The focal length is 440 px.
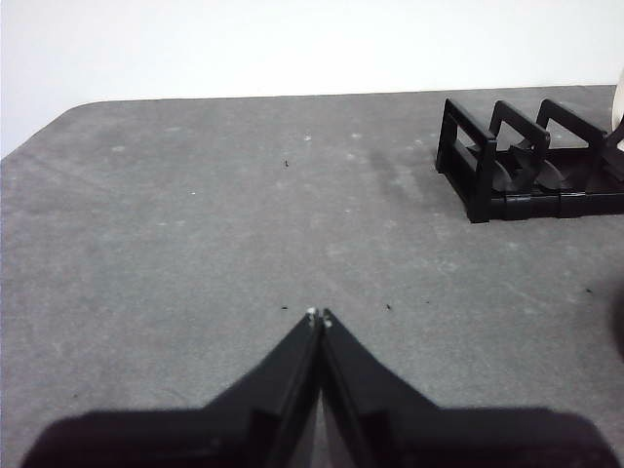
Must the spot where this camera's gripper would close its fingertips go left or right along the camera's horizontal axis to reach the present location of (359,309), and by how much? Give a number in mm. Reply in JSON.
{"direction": "right", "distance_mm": 28}

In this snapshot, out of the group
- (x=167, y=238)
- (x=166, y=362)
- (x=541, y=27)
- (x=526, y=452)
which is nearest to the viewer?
(x=526, y=452)

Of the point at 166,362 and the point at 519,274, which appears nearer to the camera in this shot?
the point at 166,362

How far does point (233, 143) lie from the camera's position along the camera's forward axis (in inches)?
22.29

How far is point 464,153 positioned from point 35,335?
1.235ft

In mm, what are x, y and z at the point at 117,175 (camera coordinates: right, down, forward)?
(-223, -66, 491)

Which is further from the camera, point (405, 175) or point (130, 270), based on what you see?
point (405, 175)

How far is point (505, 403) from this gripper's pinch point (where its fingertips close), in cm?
16.5

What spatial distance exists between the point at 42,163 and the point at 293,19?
0.41m

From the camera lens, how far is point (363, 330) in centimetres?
29.1

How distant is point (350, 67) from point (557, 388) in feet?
2.00

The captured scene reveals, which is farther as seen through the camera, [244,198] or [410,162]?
[410,162]

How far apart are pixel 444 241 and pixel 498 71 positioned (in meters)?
0.52

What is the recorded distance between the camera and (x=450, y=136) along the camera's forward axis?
454mm

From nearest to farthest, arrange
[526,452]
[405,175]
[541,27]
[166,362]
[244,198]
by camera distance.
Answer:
[526,452] → [166,362] → [244,198] → [405,175] → [541,27]

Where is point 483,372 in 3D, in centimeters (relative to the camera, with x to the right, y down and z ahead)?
(9.6, 8.1, 26.2)

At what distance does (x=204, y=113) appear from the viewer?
66.8 centimetres

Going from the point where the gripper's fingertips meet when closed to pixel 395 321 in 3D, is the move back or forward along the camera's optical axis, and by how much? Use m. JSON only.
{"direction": "forward", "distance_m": 0.165}

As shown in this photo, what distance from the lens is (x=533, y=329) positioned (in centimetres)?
29.1

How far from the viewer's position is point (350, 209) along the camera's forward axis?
42.3cm

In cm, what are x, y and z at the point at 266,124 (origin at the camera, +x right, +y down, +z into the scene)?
(-7.4, -15.6, 62.6)

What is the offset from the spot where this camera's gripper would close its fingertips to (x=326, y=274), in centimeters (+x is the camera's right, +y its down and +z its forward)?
(0.5, 0.4, 20.7)

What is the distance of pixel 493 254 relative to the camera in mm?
359

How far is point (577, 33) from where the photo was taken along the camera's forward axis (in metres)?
0.73

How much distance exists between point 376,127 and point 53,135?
0.44 metres

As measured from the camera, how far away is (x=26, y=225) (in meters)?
0.40

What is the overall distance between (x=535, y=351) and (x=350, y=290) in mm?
125
